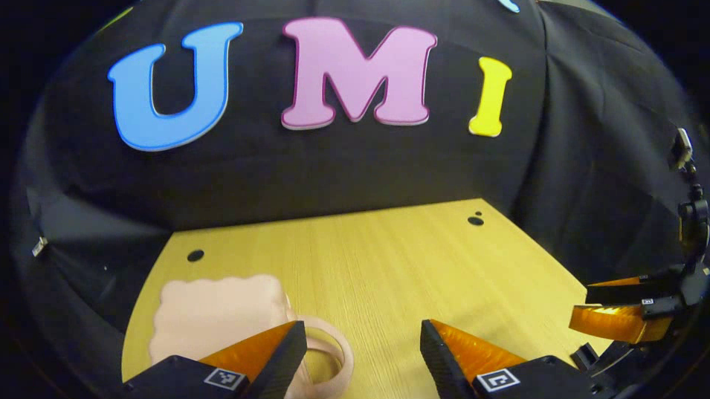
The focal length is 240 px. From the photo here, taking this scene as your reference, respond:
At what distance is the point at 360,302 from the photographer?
15.90 inches

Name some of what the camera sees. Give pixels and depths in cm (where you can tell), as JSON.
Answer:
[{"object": "looped handle", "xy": [330, 362], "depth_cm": 27.1}, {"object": "wooden table", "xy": [395, 273], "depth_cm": 47.4}, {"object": "small pale pink suitcase", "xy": [210, 314]}]

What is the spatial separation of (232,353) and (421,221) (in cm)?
63.7

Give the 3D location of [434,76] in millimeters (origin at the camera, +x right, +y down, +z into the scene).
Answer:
(196, -369, 522)

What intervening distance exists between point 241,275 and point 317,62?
551 millimetres

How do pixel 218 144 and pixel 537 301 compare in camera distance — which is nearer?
pixel 537 301

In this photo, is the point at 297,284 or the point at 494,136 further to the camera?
the point at 494,136

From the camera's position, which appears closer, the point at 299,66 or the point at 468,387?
the point at 468,387

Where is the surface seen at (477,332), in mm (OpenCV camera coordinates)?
(208, 256, 312)

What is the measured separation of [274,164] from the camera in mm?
574

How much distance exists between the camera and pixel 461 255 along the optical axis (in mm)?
522

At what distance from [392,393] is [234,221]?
24.38 inches

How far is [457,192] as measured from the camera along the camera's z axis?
2.477ft

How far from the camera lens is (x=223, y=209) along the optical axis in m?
0.611

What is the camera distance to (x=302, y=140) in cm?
55.5

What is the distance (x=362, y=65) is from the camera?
0.472 m

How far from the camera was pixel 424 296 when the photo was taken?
411 mm

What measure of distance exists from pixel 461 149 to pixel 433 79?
0.260 metres
